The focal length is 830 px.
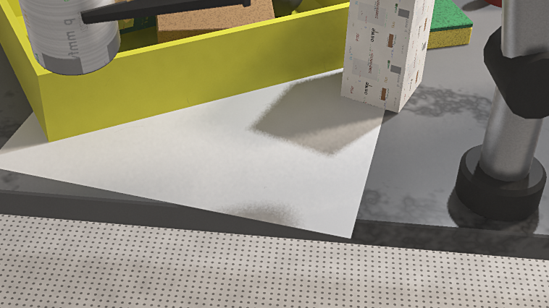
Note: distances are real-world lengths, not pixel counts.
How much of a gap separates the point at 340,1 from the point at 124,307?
990mm

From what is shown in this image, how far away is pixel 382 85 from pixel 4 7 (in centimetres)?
38.9

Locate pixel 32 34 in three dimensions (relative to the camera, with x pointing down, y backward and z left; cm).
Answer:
(-8.5, -58.5, 17.2)

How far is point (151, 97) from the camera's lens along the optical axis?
0.805 metres

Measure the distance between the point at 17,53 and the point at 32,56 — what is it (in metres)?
0.063

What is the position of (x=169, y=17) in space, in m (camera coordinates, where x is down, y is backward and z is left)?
(-0.142, -0.857, 0.110)

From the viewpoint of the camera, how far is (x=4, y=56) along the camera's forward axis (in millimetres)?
900

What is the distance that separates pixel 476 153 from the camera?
73.0 centimetres

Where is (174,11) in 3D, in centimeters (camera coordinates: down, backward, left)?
(-9.9, -57.3, 6.9)

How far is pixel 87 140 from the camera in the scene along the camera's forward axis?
0.784 metres

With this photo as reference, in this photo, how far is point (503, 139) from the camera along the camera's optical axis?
678 mm

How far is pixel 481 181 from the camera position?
2.293 feet

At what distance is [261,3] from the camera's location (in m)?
0.883

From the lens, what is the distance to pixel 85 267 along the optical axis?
181.2 cm

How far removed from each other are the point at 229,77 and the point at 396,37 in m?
0.173

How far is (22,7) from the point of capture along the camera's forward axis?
57.1 centimetres

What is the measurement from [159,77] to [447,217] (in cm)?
30.1
